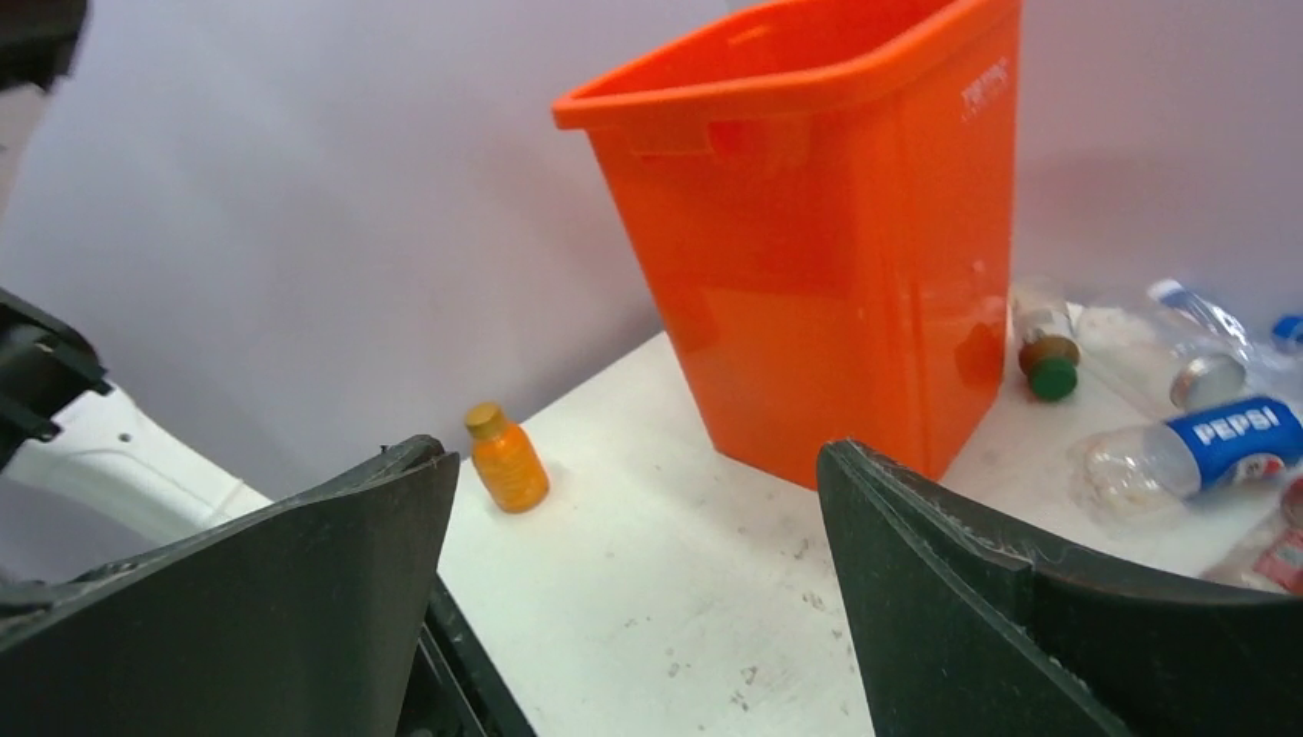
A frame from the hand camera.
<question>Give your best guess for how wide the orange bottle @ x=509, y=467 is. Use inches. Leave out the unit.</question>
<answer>2.4</answer>
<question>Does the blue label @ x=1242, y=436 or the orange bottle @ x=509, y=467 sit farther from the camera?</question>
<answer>orange bottle</answer>
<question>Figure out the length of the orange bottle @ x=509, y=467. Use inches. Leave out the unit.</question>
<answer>5.0</answer>
